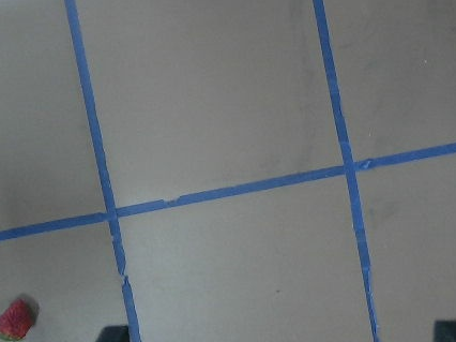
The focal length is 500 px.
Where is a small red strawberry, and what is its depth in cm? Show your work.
Pixel: (17, 320)
Opposite edges: (5, 312), (26, 331)
Apparent span = sqrt((26 - 5)**2 + (331 - 312)**2) = 28 px
True span ~ 2.8 cm
Depth = focal length * true span / apparent span = 500 * 2.8 / 28 = 50.0 cm
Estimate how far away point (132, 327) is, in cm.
50.5
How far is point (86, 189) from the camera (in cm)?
49.8
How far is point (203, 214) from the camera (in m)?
0.500
